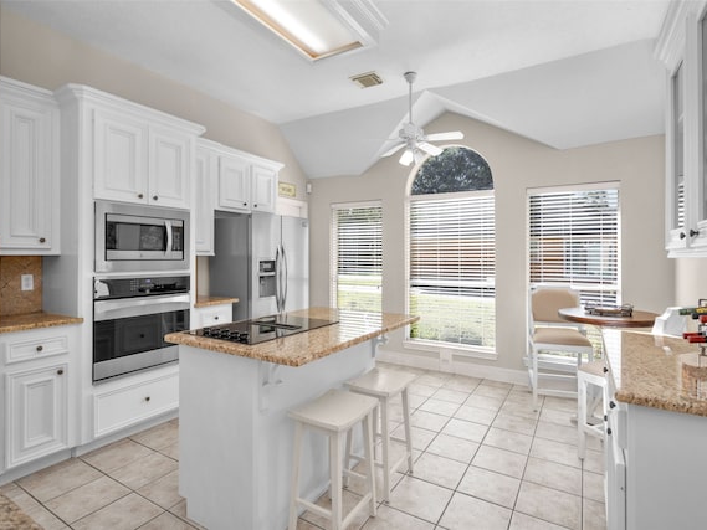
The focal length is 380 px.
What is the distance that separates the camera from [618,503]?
1281mm

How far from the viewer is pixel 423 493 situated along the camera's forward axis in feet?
7.38

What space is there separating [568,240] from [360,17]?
296 centimetres

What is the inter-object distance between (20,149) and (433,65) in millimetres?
3101

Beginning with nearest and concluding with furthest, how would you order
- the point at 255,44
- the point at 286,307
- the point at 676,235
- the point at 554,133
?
1. the point at 676,235
2. the point at 255,44
3. the point at 554,133
4. the point at 286,307

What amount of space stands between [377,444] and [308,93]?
332 cm

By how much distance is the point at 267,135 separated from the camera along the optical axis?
4854mm

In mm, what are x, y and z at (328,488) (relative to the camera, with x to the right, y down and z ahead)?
(-143, 1325, 2285)

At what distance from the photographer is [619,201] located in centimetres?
362

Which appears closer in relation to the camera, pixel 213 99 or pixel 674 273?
pixel 674 273

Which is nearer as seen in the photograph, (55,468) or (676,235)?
(676,235)

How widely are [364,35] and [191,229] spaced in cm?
208

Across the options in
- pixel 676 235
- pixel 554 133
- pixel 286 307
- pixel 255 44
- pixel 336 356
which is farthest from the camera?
pixel 286 307

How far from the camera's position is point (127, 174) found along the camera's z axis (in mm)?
2925

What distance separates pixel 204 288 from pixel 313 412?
109 inches

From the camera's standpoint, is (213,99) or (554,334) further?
(213,99)

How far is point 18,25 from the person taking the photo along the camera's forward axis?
2795 mm

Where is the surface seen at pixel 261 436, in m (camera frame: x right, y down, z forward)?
(-0.43, 0.80, 1.82)

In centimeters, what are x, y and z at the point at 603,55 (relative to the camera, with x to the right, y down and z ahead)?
(197, -166, 296)

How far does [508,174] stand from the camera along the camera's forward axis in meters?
4.11

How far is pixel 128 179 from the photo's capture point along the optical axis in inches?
115

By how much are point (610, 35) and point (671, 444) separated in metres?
2.92

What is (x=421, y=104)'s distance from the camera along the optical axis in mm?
4090
